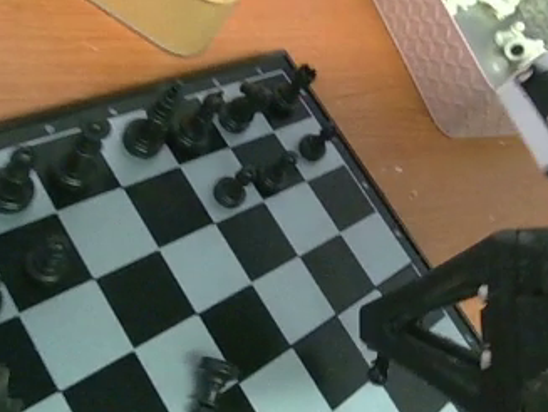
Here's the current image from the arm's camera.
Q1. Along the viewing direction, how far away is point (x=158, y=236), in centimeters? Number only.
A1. 28.0

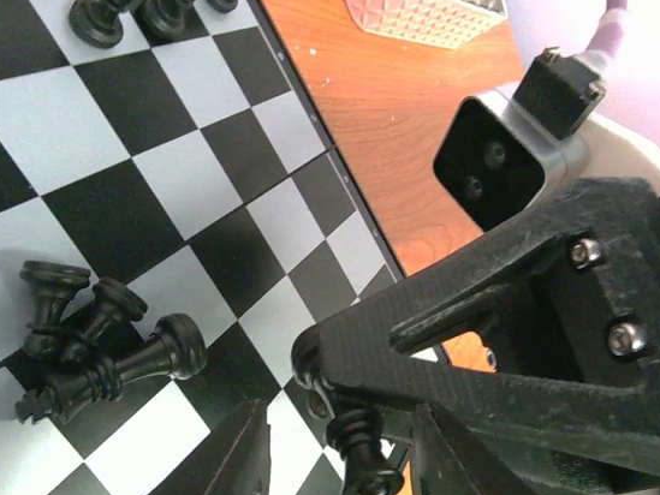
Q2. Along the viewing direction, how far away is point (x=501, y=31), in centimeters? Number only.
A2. 56.2

